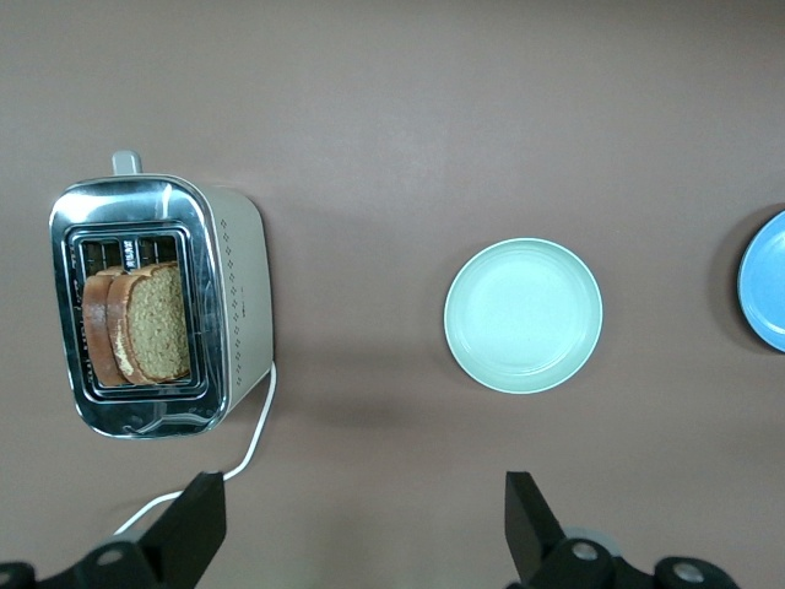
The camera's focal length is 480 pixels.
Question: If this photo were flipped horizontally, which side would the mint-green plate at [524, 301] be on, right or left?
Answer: left

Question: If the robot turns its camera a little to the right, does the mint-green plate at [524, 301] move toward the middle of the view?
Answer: yes

